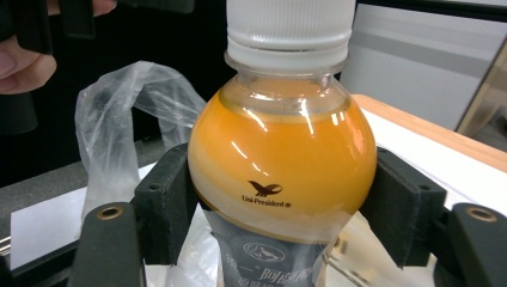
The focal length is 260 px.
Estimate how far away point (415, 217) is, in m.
0.07
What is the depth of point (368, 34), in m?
1.36
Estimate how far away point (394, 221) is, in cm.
7.9
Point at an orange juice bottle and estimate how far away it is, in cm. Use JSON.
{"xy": [281, 156], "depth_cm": 6.5}
